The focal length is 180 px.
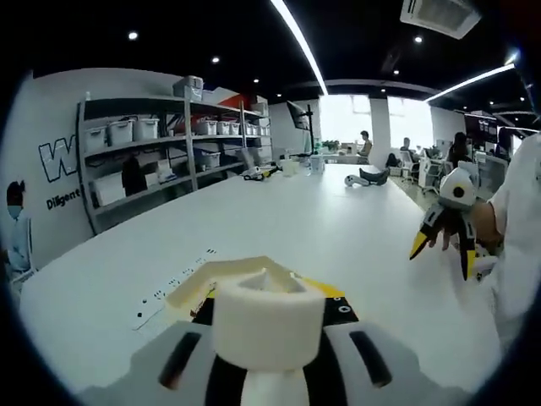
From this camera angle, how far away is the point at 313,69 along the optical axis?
2815 millimetres

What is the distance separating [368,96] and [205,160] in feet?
16.509

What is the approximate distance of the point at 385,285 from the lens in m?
0.232

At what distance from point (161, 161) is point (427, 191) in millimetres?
5003

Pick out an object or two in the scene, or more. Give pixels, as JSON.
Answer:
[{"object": "marked paper strip", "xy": [173, 288]}, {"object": "beige container", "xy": [221, 277]}]

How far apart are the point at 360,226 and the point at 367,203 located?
203 millimetres

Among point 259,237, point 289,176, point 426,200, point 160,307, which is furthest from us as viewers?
point 426,200

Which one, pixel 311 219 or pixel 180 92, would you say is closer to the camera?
pixel 311 219

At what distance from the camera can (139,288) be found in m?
0.248

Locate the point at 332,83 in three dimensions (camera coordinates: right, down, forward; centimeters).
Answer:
(156.5, -318.3, 381.4)

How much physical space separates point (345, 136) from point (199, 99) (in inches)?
167.45

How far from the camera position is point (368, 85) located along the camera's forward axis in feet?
12.449

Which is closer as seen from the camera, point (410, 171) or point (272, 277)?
point (272, 277)

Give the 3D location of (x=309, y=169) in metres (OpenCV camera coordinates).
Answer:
(0.294, -0.271, 1.435)

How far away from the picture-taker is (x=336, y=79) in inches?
141.48

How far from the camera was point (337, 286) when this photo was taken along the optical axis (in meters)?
0.257

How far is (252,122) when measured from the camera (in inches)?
166.74

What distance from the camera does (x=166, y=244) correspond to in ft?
1.384
